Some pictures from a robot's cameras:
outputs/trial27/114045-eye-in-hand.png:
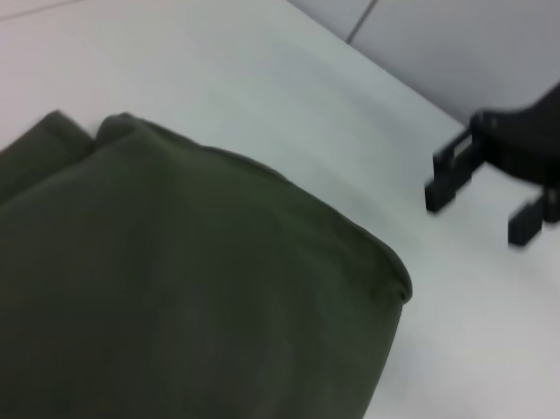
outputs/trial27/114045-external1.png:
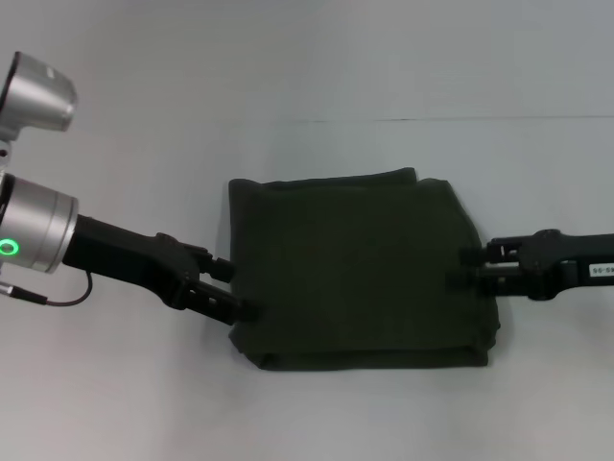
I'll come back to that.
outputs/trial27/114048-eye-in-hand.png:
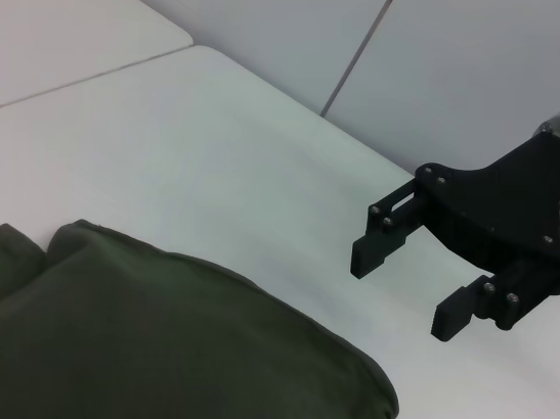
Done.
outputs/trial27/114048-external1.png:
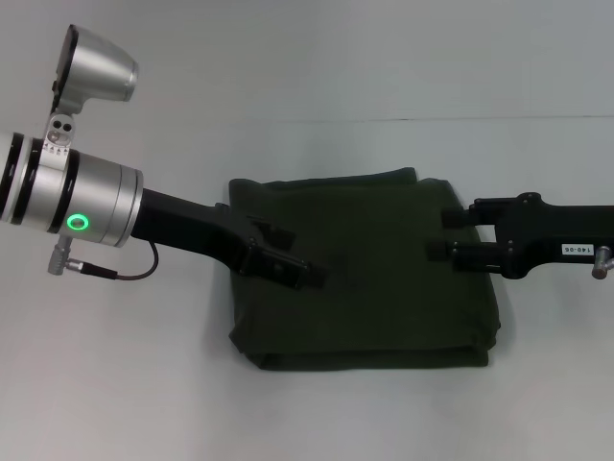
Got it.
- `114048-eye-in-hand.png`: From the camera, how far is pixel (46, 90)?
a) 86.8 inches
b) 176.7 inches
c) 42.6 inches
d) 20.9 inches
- d
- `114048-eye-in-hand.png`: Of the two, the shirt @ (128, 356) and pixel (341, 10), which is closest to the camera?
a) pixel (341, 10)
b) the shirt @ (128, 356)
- b
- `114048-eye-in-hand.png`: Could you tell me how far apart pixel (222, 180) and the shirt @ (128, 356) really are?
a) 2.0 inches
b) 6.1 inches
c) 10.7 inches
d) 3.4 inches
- c
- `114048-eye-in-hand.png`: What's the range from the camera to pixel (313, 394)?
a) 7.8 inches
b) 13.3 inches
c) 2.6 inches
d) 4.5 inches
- b
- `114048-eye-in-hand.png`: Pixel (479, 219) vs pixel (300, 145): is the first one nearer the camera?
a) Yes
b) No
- a
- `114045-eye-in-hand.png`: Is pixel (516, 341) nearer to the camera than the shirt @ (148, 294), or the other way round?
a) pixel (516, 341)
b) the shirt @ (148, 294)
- b
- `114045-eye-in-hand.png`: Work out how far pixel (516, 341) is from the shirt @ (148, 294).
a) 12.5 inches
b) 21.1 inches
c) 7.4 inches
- a
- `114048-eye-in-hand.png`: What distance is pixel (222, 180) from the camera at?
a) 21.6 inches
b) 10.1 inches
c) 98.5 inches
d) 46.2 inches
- a
